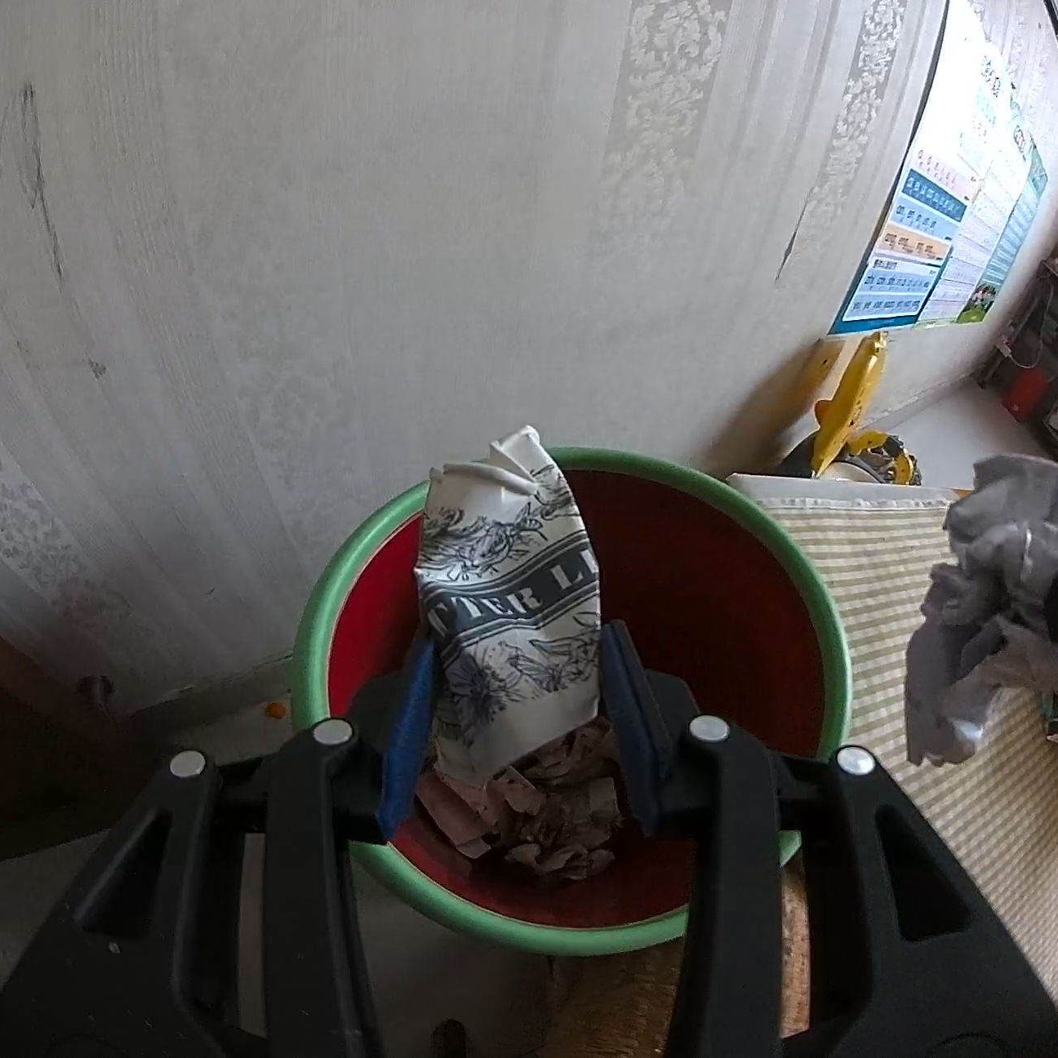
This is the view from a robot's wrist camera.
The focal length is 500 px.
Set the gripper width for the cloth at column 507, row 573: how wide is it (m)? A rough figure will do. Leave out the unit.
Answer:
0.04
The cloth at column 507, row 573 — depth (m)? A rough figure will do. Leave out the unit.
Answer:
0.12
